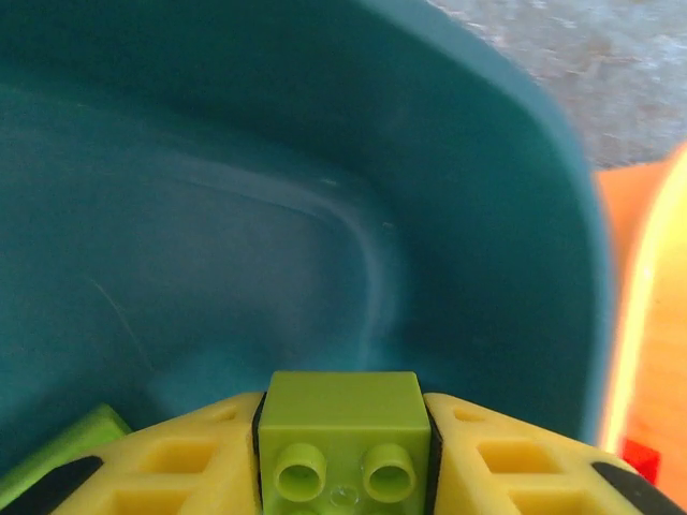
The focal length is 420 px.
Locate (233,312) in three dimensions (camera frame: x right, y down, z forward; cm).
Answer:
(-2.7, 1.4, 11.0)

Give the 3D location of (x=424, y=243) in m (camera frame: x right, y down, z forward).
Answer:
(0.024, -0.004, 0.120)

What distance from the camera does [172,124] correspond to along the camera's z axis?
0.09 m

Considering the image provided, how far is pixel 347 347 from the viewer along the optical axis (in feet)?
0.42

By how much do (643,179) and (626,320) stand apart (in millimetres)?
39

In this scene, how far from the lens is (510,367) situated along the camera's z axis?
103mm

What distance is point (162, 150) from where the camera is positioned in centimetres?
9.6

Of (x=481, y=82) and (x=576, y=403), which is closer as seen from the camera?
(x=481, y=82)

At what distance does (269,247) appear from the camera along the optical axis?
4.47 inches

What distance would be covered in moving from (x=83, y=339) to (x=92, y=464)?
0.04m

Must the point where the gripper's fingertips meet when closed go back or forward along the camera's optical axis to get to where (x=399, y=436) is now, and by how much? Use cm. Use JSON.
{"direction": "back", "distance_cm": 1.7}

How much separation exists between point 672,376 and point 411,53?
231 mm

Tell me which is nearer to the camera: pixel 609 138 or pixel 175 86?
pixel 175 86

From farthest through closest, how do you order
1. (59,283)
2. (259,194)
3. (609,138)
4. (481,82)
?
1. (609,138)
2. (259,194)
3. (59,283)
4. (481,82)

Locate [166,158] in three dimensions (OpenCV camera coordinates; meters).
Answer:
(-0.039, -0.023, 0.097)

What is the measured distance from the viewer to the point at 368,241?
12.7 cm

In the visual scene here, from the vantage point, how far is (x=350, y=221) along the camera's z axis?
12.3 centimetres

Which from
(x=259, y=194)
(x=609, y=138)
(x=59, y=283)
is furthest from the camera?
(x=609, y=138)

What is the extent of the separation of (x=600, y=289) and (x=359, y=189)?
63mm

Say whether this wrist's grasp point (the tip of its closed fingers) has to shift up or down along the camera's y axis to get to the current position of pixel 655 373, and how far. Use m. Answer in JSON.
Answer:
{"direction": "down", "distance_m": 0.024}

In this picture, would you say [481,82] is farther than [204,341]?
No

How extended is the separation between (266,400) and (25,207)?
0.207 feet

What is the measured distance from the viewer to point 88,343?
3.69 inches

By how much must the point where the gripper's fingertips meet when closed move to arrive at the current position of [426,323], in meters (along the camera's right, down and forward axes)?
(0.025, -0.016, 0.030)

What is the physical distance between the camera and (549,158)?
7.9 centimetres

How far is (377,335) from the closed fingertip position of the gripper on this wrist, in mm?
42
